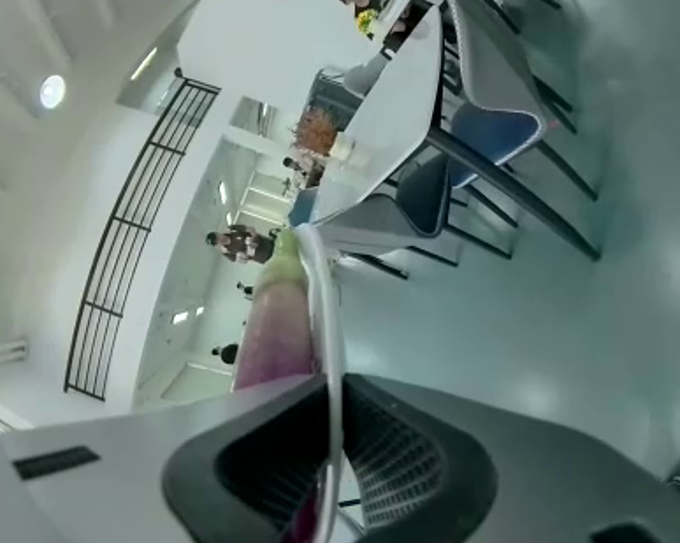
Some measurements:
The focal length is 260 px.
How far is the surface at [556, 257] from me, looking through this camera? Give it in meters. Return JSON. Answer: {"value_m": 0.84}
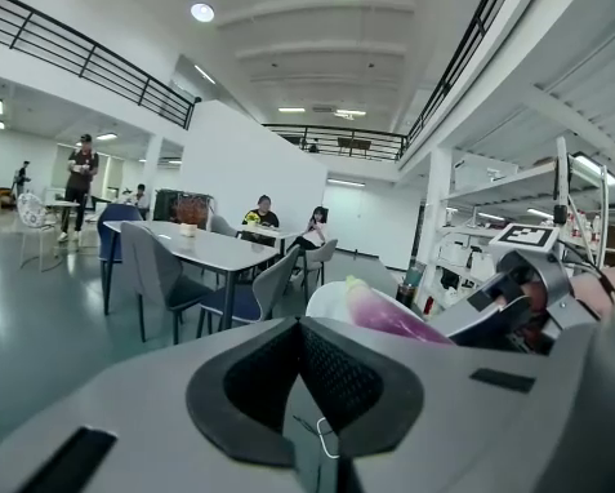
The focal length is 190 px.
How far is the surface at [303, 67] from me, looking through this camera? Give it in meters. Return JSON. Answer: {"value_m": 5.14}
